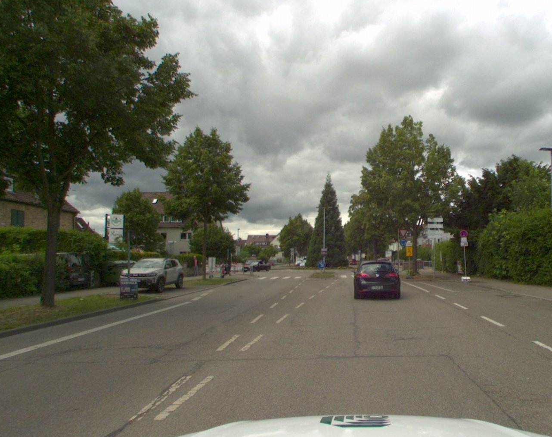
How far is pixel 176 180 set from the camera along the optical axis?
31239 millimetres

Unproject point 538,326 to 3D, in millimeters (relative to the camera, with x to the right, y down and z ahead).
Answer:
(5661, 2252, 7985)

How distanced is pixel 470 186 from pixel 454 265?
7202 mm

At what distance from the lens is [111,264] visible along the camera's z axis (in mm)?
25259

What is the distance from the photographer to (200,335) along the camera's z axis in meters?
8.86

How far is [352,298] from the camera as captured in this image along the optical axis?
15538 millimetres

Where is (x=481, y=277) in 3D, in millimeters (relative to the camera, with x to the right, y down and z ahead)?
(13451, 3710, 25111)

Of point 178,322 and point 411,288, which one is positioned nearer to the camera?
point 178,322

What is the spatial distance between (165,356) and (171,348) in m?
0.75

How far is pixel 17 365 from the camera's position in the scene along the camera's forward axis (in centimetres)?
694

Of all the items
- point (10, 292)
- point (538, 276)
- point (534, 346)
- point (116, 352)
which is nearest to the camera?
point (534, 346)

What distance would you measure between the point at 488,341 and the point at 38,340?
8.76m

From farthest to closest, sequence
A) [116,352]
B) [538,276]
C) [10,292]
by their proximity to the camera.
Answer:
[10,292] > [538,276] > [116,352]

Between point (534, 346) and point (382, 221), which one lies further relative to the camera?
point (382, 221)

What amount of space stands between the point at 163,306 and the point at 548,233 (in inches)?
611

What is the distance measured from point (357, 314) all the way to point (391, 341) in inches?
146

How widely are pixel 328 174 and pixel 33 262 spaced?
40848mm

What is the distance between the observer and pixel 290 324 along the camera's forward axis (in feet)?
31.8

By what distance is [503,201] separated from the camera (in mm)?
25197

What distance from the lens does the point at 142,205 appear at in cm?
6217

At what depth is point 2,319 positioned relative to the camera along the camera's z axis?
470 inches

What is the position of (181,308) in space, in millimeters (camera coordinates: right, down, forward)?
(-2990, 2949, 14339)

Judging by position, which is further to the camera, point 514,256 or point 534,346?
point 514,256
